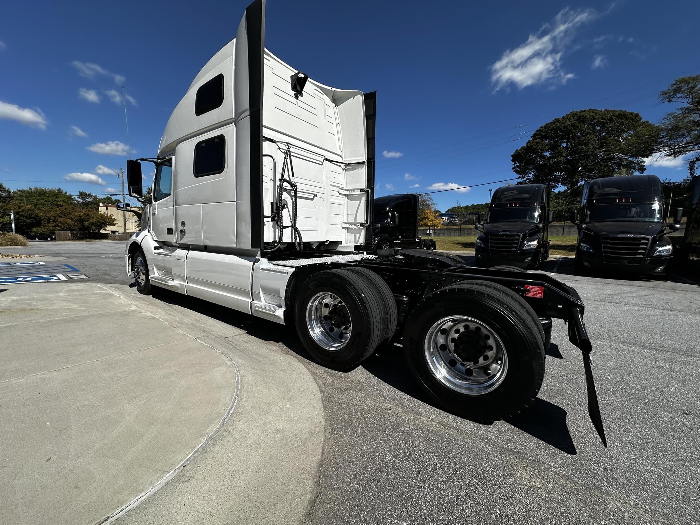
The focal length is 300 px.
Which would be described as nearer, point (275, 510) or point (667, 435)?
point (275, 510)

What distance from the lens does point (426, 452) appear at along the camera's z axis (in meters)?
1.92

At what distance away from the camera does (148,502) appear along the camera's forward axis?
4.93 feet

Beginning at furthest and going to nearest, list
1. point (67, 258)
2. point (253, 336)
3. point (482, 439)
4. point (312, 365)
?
point (67, 258)
point (253, 336)
point (312, 365)
point (482, 439)

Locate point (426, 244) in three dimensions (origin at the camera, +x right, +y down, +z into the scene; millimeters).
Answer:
(2677, -617, 10445)

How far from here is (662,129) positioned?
16.0 meters

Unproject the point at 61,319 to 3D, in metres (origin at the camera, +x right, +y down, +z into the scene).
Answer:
(-4.21, 0.82, 4.34)

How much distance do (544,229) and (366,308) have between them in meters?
10.4

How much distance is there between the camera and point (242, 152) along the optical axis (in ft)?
12.2

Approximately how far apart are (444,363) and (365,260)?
4.96 feet

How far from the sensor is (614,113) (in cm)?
2978

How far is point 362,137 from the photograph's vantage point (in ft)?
16.4

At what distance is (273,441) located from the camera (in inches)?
78.0

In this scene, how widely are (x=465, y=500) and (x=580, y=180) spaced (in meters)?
37.7

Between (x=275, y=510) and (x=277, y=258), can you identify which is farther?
(x=277, y=258)

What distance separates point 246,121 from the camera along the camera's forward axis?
3611mm

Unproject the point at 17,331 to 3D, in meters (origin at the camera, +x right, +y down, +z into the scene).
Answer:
(-4.23, 0.88, 3.80)

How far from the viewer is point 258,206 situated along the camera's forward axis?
3.59 meters

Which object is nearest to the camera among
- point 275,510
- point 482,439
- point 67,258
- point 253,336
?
point 275,510

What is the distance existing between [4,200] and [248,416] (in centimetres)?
6738

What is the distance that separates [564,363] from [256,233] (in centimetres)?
379

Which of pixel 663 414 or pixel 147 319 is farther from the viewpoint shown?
pixel 147 319

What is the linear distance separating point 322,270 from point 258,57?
2460 mm
